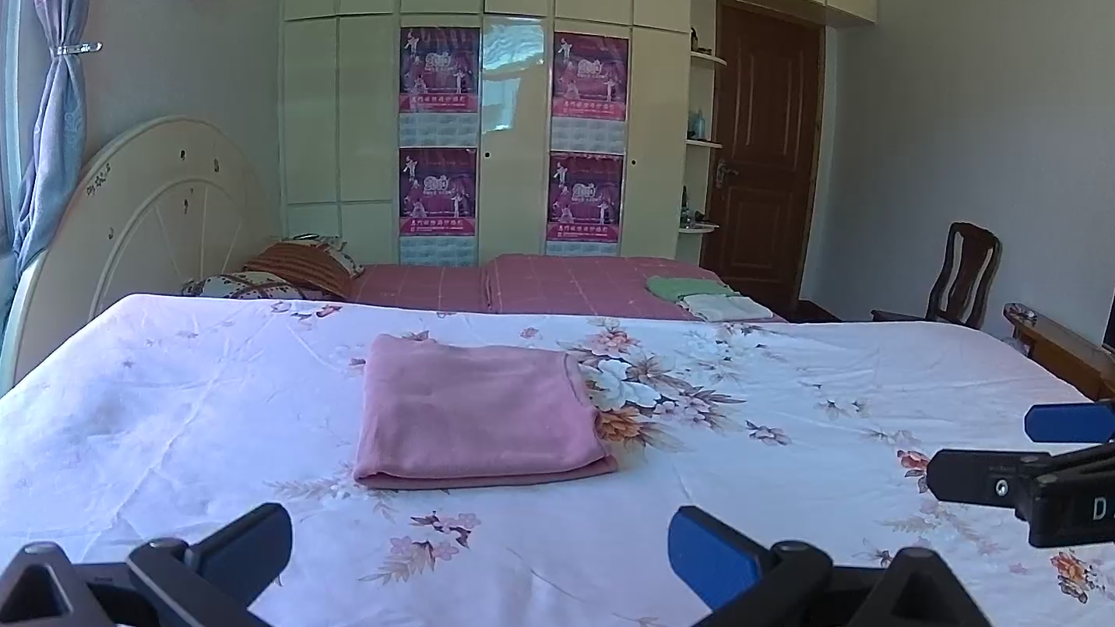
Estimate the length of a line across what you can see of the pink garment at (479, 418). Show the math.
Physical size ≈ 22.6 cm
Opposite edges: (362, 409), (597, 427)
Size in pixels = √((597 − 362)² + (427 − 409)²) = 236 px
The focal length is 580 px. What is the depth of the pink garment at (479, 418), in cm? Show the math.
Distance from the camera = focal length × physical size / size in pixels = 580 × 22.6 / 236 = 55.5 cm
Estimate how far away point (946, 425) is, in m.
0.598
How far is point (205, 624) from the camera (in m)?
0.068
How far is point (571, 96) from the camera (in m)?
2.589
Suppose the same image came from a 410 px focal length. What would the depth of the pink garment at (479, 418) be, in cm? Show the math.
Distance from the camera = focal length × physical size / size in pixels = 410 × 22.6 / 236 = 39.3 cm
